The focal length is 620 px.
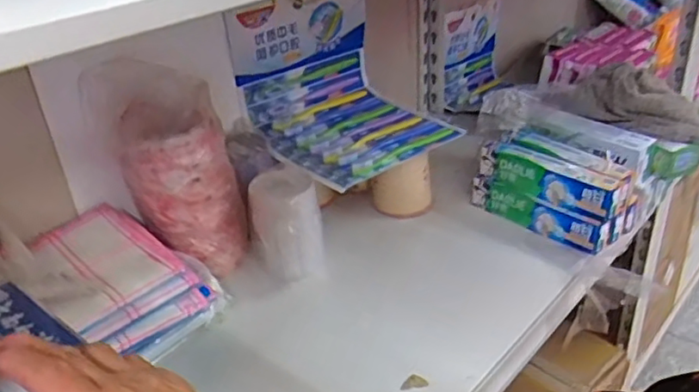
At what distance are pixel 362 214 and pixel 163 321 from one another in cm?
32.6

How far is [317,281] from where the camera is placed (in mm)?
718

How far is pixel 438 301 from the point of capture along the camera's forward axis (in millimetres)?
709

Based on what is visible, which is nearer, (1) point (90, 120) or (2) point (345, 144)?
(1) point (90, 120)

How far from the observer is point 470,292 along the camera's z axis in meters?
0.72

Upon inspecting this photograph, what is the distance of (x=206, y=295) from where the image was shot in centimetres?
66.4

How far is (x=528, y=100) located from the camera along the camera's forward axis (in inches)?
33.65

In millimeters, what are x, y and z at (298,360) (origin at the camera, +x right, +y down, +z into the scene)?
(-52, 169, 633)

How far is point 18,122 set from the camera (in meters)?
0.63

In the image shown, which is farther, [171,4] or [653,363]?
[653,363]

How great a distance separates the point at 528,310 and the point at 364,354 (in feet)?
0.62

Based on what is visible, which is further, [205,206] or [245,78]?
[245,78]

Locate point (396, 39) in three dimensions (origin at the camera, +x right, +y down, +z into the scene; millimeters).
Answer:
(79, -263, 1043)

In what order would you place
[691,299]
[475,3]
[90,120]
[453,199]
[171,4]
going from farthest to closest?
[691,299], [475,3], [453,199], [90,120], [171,4]

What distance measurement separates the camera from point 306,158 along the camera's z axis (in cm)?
80.4

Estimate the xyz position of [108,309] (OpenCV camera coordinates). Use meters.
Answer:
(-0.234, 0.110, 0.599)

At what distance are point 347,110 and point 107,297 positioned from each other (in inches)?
17.97

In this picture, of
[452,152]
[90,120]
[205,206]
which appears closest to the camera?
[90,120]

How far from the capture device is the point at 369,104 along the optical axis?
0.93 m

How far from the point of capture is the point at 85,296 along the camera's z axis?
0.60 m

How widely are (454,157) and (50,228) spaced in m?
0.61

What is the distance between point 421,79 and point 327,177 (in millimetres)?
440

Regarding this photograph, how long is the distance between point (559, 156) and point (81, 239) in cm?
59.3
